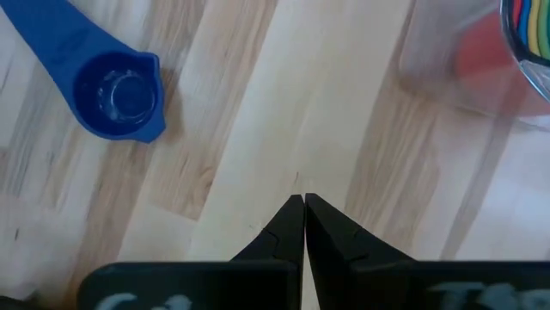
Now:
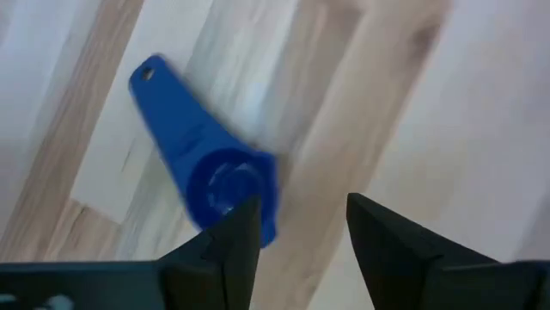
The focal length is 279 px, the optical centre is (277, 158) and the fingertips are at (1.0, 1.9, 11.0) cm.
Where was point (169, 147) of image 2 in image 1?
[49, 53]
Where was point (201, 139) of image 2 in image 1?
[81, 44]
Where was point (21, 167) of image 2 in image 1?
out of view
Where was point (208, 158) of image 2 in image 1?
[91, 63]
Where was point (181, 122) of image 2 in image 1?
[59, 28]
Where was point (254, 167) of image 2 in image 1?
[141, 72]
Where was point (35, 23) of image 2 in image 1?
out of view
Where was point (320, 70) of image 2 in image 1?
out of view
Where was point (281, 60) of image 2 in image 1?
out of view
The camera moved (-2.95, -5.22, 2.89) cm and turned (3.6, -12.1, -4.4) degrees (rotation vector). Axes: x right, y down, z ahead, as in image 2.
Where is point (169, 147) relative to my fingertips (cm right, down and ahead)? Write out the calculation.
Match in image 1: (49, 53)
Lens distortion: small
With the camera's turn undone = (49, 53) rotated by (-3.6, 12.1, 4.4) degrees = (144, 72)
Disparity in y = 72 - 147 = -75 px
Pixels from centre = 72 - 158 = -86 px
Depth = (focal length * move down - pixels from centre * move ahead) / disparity = (279 * (-5.22) - (-86) * 2.89) / (-75) = (-1456.38 - (-248.54)) / (-75) = -1207.84 / (-75) = 16.1 cm
Right of the camera = (x - centre x) * depth / focal length = (169 - 277) * 16.1 / 279 = -6.2 cm
Down from the camera = (y - centre y) * depth / focal length = (147 - 158) * 16.1 / 279 = -0.6 cm
From the fingertips = (right, down, depth) - fingertips = (-6.2, -0.6, 16.1) - (1.0, 1.9, 11.0) = (-7.2, -2.5, 5.1) cm
Between the fingers? no
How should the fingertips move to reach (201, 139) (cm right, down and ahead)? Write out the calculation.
Match in image 1: (81, 44)
Lens distortion: small
With the camera's turn undone = (81, 44) rotated by (-3.6, 12.1, 4.4) degrees = (169, 64)
Disparity in y = 64 - 139 = -75 px
Pixels from centre = 64 - 158 = -94 px
Depth = (focal length * move down - pixels from centre * move ahead) / disparity = (279 * (-5.22) - (-94) * 2.89) / (-75) = (-1456.38 - (-271.66)) / (-75) = -1184.72 / (-75) = 15.8 cm
Right of the camera = (x - centre x) * depth / focal length = (201 - 277) * 15.8 / 279 = -4.3 cm
Down from the camera = (y - centre y) * depth / focal length = (139 - 158) * 15.8 / 279 = -1.1 cm
From the fingertips = (right, down, depth) - fingertips = (-4.3, -1.1, 15.8) - (1.0, 1.9, 11.0) = (-5.3, -3.0, 4.8) cm
Between the fingers? no
